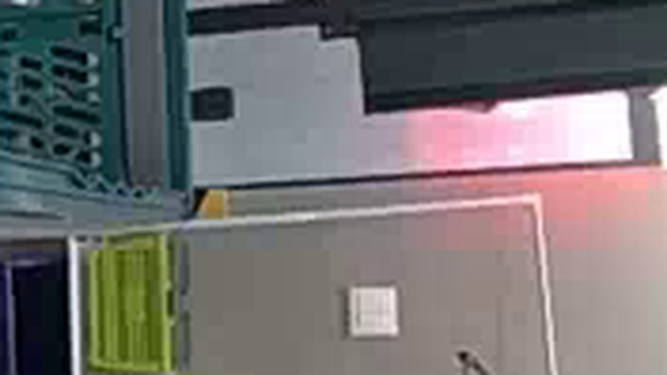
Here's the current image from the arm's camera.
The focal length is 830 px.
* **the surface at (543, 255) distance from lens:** 2.163 meters
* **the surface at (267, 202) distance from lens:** 2.266 meters
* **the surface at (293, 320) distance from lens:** 2.218 meters
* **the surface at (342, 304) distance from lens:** 2.217 meters
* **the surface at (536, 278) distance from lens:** 2.203 meters
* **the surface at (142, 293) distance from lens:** 1.926 meters
